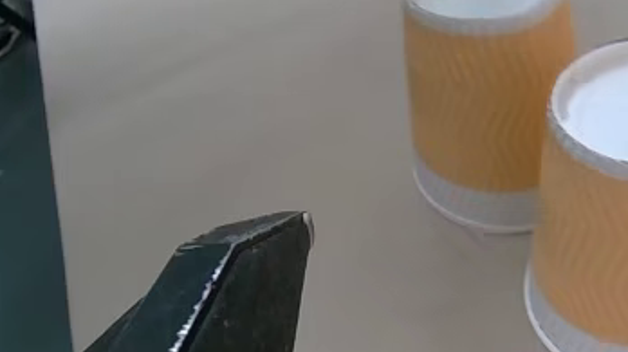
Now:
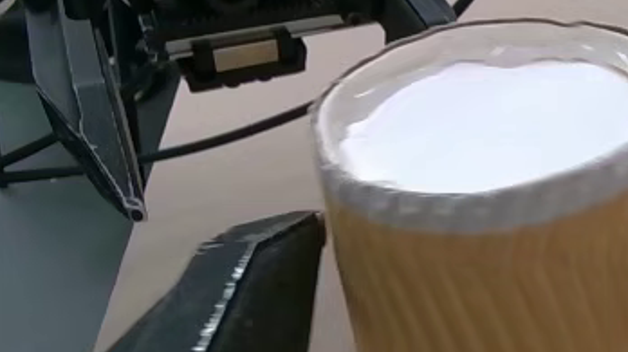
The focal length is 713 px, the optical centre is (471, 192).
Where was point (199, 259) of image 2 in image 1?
on the gripper
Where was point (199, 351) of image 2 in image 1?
on the gripper
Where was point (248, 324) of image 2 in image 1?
on the gripper
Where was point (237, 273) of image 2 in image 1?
on the gripper
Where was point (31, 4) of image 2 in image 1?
out of view
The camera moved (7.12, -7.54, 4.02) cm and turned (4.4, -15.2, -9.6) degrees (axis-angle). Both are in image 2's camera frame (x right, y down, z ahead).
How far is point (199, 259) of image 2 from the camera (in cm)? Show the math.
Same point in image 1: it moves with the camera, so can't triangulate
Depth by eye ≈ 7.7 cm
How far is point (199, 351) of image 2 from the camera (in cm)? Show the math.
Same point in image 1: it moves with the camera, so can't triangulate
Depth by eye ≈ 6.2 cm
